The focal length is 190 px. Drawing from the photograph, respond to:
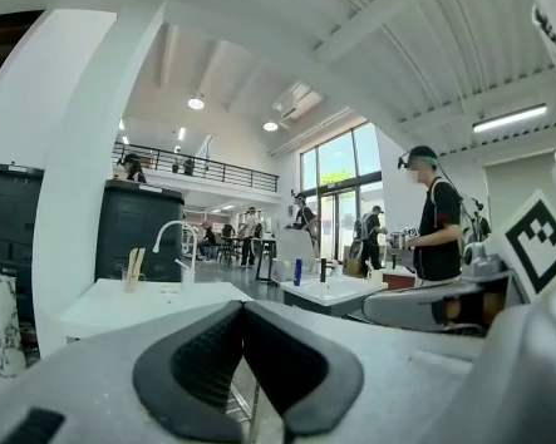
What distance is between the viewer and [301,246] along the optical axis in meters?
2.069

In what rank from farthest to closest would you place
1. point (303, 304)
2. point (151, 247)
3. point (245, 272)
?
1. point (245, 272)
2. point (303, 304)
3. point (151, 247)

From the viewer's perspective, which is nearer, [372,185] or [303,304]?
[303,304]

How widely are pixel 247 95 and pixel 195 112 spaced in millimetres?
1866

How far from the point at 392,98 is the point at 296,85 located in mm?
3672

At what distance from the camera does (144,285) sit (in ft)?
2.489

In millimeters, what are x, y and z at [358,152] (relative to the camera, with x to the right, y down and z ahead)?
(2568, -2131, 5652)

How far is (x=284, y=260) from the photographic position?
1.891 metres

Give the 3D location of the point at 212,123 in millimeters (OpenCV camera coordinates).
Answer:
(-2178, -3444, 5771)

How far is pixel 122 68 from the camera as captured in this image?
1.767 feet

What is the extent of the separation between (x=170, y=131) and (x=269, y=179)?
4.117 meters

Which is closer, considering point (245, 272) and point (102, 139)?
point (102, 139)

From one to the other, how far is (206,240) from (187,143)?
350.6cm

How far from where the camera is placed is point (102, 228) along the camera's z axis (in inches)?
28.61

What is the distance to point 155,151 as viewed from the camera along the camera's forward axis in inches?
197.95

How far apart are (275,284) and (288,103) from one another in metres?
5.096

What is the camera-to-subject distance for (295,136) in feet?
21.392

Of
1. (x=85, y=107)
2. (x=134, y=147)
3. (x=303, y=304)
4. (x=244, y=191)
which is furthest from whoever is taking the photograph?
(x=244, y=191)

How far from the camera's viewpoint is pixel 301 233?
2.159 meters

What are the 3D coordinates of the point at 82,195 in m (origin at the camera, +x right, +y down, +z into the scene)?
(-0.751, -0.096, 0.491)

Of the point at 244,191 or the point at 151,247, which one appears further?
the point at 244,191

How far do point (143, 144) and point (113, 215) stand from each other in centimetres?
591.5

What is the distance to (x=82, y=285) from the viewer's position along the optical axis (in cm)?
50.7
